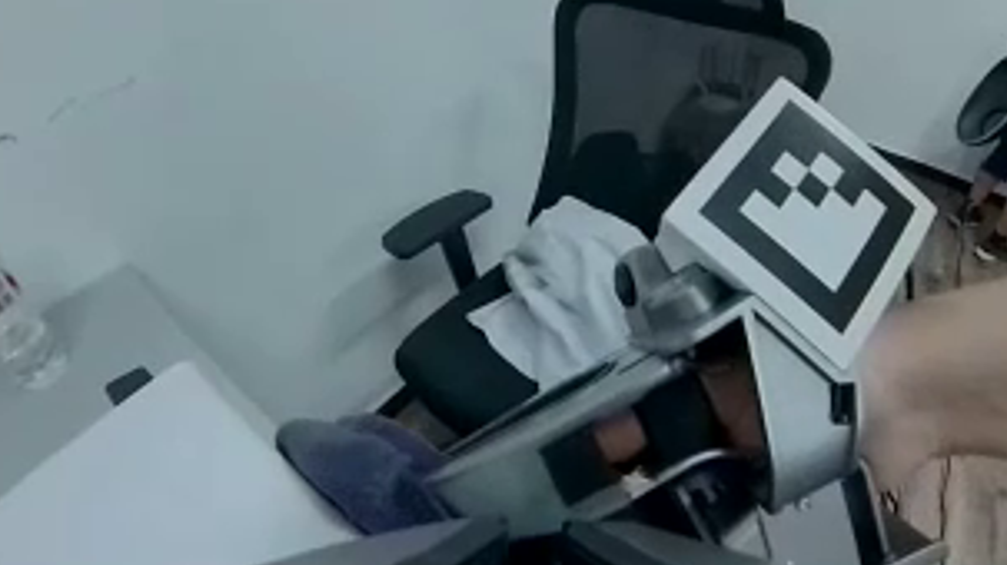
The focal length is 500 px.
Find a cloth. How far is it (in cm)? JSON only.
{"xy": [559, 324], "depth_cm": 92.5}
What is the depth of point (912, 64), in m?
2.367
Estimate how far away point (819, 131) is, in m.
0.134
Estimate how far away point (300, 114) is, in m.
0.753
